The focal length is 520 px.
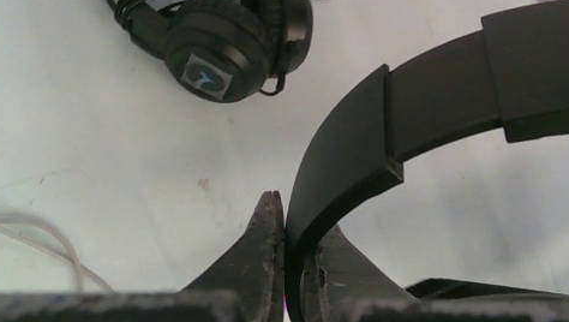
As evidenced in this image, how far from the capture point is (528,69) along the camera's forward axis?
7.5 centimetres

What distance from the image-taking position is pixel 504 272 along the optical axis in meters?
0.62

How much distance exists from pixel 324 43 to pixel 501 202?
0.989 ft

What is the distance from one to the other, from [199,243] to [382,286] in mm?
407

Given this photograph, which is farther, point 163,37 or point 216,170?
point 216,170

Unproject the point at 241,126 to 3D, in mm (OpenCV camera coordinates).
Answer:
(-42, -35, 522)

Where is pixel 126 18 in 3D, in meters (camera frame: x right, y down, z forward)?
(-0.139, -0.126, 0.456)

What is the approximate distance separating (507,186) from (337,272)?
633 millimetres

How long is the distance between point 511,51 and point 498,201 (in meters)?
0.62

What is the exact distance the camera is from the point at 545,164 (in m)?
0.70

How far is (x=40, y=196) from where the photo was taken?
432 mm

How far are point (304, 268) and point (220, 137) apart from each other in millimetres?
425

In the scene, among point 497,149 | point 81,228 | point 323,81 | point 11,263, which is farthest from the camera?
point 497,149

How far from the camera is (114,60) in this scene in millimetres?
484

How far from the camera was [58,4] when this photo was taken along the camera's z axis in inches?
18.68

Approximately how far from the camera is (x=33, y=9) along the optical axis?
0.46 meters

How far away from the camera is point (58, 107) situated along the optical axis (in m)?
0.45

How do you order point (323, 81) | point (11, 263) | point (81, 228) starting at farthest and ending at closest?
point (323, 81)
point (81, 228)
point (11, 263)

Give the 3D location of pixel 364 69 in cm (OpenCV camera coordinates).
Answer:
(9.5, -10.9, 60.6)

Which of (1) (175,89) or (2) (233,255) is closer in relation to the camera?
(2) (233,255)

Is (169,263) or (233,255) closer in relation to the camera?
(233,255)

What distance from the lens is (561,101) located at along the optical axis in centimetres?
7.0

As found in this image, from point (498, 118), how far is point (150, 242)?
420mm
